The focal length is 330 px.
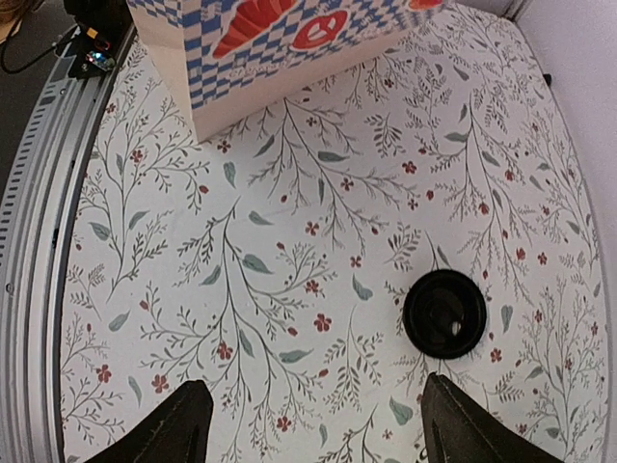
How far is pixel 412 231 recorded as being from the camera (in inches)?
13.28

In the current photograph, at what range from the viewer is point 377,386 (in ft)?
0.942

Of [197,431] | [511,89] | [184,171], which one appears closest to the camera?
[197,431]

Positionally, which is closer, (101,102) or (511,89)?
(101,102)

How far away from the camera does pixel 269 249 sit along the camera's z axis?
12.48 inches

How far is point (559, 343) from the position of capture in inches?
12.40

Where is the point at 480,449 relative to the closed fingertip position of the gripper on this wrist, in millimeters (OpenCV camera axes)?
(36, -4, -39)

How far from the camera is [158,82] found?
365 mm

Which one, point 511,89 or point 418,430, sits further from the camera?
point 511,89

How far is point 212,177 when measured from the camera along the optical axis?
0.333m

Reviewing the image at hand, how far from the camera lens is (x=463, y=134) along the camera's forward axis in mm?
386

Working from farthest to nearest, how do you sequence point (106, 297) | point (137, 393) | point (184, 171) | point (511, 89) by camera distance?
point (511, 89)
point (184, 171)
point (106, 297)
point (137, 393)

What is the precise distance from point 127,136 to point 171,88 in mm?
78

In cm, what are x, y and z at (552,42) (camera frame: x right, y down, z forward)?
(46.8, -35.9, 44.1)

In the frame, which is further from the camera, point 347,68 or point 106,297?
point 347,68

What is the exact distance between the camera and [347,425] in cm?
27.3

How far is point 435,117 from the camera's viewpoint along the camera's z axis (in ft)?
1.273

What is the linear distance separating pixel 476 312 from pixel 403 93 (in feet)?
0.931

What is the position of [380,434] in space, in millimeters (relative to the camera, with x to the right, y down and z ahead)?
(69, 200, 273)

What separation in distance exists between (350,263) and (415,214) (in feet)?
0.304

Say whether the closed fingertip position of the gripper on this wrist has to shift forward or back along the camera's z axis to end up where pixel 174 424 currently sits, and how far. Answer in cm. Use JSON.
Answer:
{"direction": "back", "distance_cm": 2.4}

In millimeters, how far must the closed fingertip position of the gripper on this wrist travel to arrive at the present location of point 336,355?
212

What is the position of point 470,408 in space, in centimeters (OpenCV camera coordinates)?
(4.1, 4.5, 6.8)

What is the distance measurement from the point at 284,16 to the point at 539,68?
0.570m

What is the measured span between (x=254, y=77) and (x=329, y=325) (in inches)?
9.57

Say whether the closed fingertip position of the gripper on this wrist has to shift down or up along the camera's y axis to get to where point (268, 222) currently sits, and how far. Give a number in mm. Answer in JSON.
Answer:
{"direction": "up", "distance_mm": 59}

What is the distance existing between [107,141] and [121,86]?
88mm
